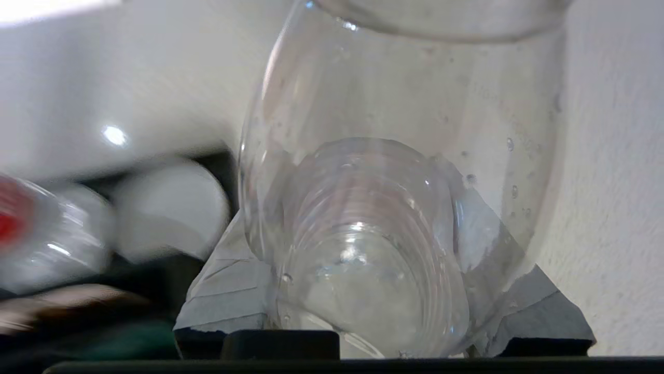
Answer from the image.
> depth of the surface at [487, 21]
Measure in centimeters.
The surface at [487, 21] sits about 33.6 centimeters away.
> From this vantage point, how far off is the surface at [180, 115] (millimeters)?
I'd estimate 335 millimeters.
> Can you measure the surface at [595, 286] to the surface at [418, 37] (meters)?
Estimated: 0.267 meters.
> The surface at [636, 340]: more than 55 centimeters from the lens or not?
No
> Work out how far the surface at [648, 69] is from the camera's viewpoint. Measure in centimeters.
I'd estimate 31.1 centimeters.
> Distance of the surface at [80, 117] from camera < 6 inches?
No
